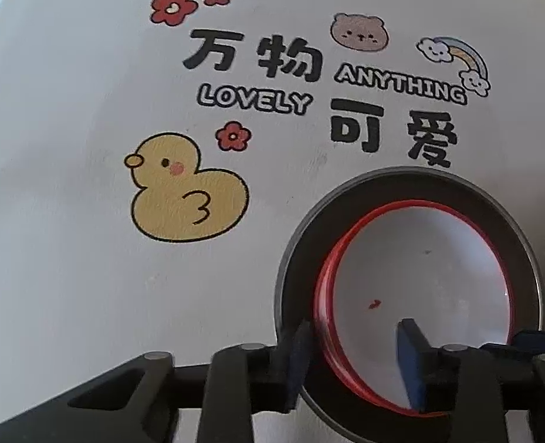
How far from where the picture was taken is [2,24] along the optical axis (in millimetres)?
257

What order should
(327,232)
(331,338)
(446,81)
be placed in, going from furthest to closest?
(446,81) > (327,232) > (331,338)

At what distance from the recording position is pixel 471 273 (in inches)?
6.88

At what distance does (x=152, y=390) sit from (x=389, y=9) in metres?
0.29

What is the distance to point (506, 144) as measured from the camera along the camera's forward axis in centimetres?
25.6

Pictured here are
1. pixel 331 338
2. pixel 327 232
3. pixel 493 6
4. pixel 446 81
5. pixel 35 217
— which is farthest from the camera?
pixel 493 6

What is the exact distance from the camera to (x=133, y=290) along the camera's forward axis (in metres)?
0.22

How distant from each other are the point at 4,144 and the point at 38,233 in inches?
2.58

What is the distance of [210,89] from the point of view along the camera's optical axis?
0.25 m

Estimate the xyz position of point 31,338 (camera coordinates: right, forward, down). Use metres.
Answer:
(-0.134, 0.208, 0.062)

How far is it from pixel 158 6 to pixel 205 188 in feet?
0.45

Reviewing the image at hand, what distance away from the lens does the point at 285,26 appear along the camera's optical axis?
268 mm

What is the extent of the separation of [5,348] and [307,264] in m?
0.18

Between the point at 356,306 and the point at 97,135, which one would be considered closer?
the point at 356,306

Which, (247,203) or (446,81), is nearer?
(247,203)

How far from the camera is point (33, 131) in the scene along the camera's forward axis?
0.24 meters

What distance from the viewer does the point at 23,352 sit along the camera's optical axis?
20.6 centimetres

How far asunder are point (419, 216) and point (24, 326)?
210mm

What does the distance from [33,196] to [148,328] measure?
0.10 metres

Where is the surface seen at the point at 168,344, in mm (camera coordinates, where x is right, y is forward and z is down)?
(-55, 214, 61)

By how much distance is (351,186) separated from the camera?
0.606ft

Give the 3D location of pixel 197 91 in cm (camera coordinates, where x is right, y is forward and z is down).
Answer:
(-4.6, 25.1, -7.6)

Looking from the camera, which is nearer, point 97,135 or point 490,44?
point 97,135
